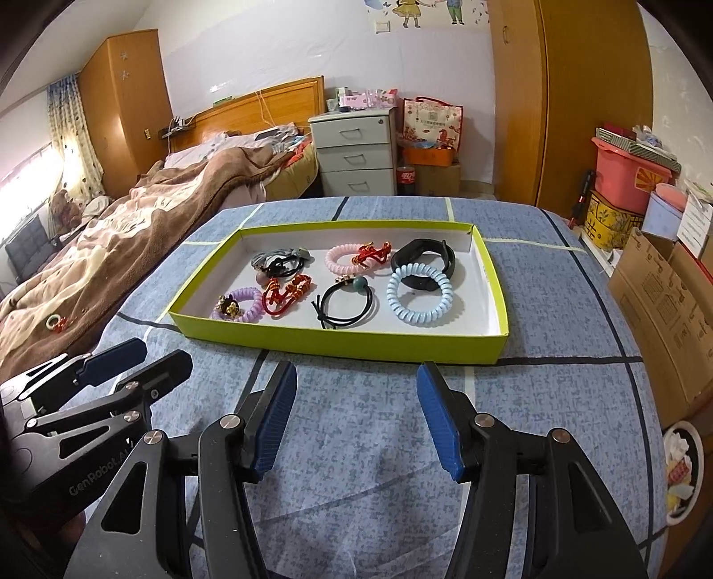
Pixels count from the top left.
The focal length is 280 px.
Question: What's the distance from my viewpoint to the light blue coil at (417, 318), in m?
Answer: 0.206 m

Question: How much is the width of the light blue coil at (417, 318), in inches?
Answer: 2.1 in

